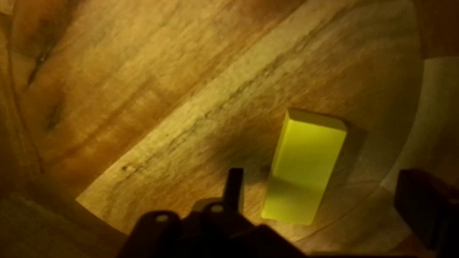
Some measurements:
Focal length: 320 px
<question>gripper aperture needed for the yellow block in meters?</question>
<answer>about 0.030 meters</answer>
<question>How long is the yellow block from one end to the other in meters?</question>
<answer>about 0.061 meters</answer>
<question>Straight-line distance, the yellow block near (305, 165) to the bowl near (154, 101) in meters?</question>
<answer>about 0.079 meters</answer>
